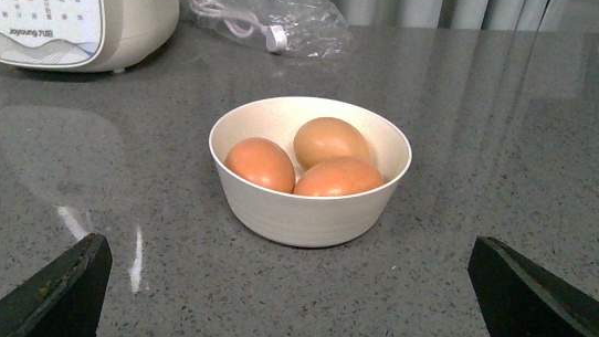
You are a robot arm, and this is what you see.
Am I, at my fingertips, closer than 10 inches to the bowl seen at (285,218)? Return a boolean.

True

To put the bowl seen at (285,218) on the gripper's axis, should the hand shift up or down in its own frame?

Down

